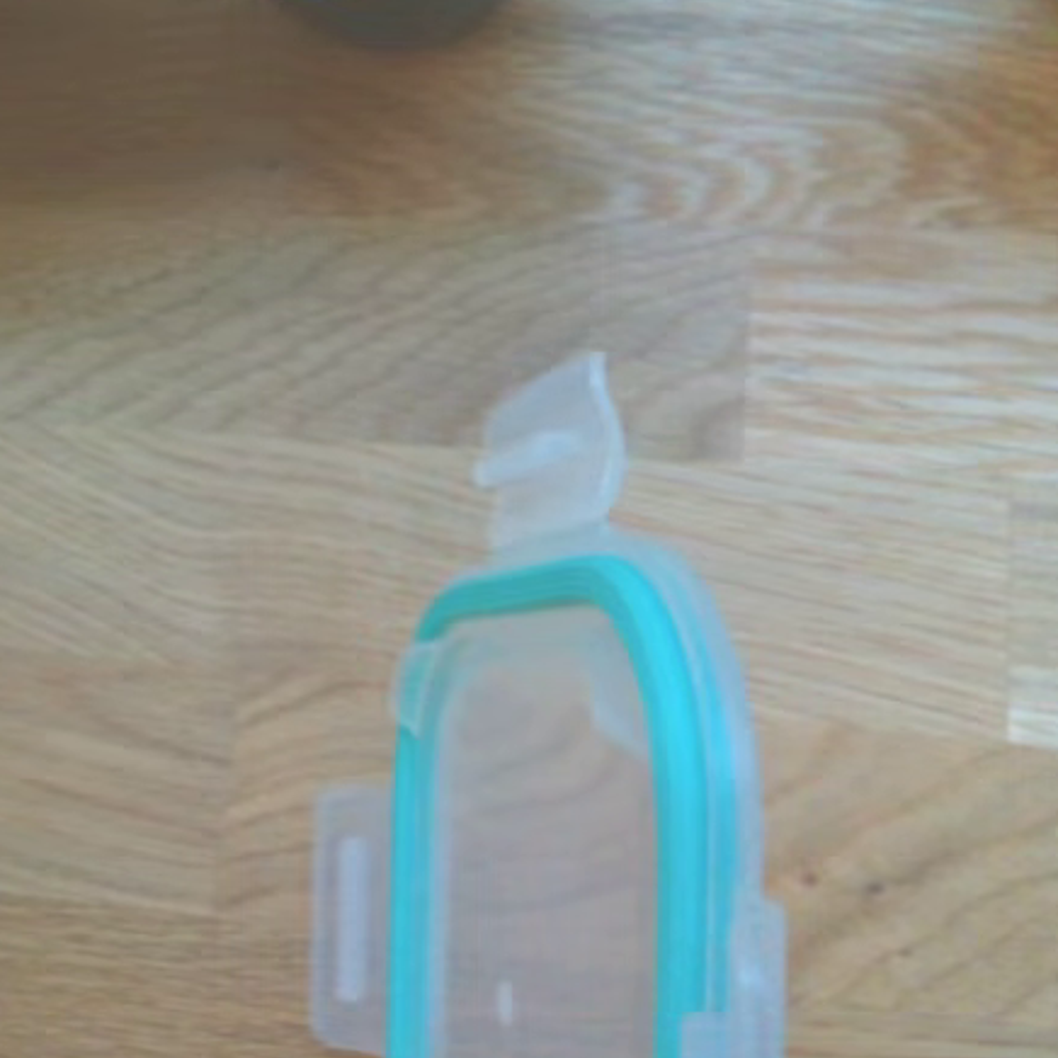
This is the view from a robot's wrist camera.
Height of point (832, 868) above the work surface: 0.0 cm.
